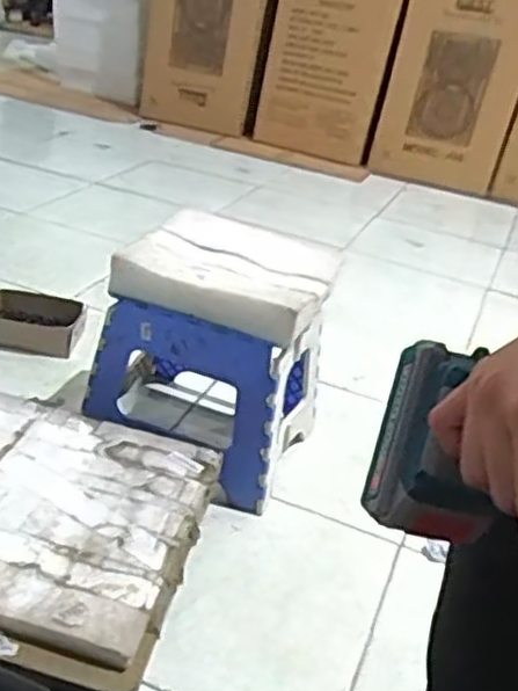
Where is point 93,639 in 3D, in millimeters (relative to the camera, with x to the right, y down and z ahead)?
(-163, 290, 722)

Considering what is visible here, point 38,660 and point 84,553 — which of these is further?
point 84,553

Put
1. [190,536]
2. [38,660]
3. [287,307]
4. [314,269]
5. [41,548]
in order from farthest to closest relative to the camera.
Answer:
[314,269] → [287,307] → [190,536] → [41,548] → [38,660]

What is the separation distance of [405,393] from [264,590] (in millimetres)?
571

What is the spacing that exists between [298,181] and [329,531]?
6.363 ft

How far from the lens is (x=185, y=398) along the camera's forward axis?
1.373 metres

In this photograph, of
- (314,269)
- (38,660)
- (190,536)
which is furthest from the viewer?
(314,269)

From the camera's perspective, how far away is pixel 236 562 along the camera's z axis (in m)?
0.995

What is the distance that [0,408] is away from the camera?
103.1cm

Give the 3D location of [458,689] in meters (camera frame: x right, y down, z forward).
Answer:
(0.152, 0.264, 0.591)

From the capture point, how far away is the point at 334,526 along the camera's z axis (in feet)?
3.610

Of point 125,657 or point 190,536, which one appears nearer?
point 125,657

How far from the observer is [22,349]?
1.410 meters

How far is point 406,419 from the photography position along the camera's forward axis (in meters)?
0.468

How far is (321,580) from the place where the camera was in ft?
3.277

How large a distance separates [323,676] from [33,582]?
35.2 cm

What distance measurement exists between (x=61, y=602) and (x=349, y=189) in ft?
7.591

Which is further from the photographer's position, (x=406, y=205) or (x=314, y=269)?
(x=406, y=205)

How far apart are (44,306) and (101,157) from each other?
1.380 m

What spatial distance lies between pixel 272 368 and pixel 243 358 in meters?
0.041

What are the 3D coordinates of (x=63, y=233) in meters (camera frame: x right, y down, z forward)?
(-0.516, -0.290, 2.014)

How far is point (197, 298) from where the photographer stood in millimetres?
1051

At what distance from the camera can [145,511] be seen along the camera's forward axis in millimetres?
897
